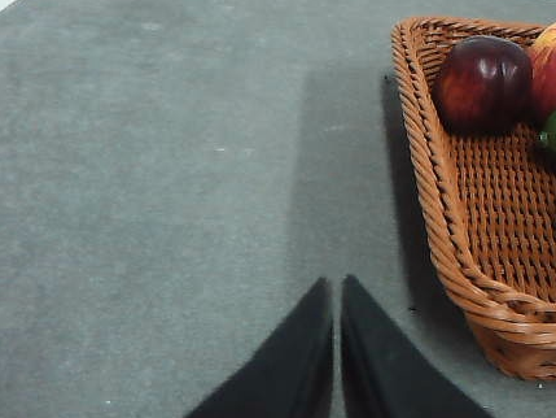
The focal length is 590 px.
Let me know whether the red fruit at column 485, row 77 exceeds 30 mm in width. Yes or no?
Yes

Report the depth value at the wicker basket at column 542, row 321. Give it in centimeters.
Around 19.9 cm.

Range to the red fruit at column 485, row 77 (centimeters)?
The camera is 36.6 cm from the red fruit at column 485, row 77.

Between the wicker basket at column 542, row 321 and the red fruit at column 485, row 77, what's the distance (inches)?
That's roughly 7.8 in.

